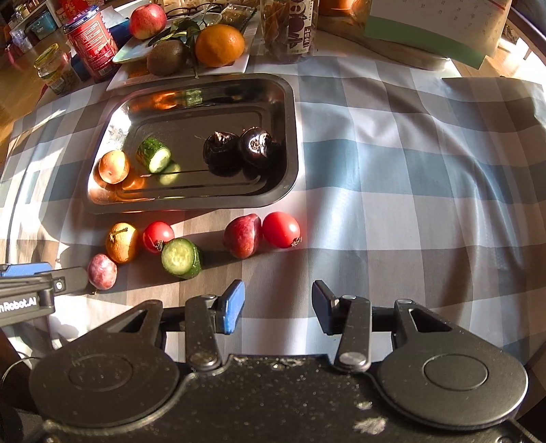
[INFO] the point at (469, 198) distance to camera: 10.1 inches
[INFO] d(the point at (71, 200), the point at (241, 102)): 10.7 inches
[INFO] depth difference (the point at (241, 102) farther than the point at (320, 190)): 1.7 inches
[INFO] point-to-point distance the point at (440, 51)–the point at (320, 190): 14.4 inches
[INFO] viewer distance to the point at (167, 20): 14.0 inches
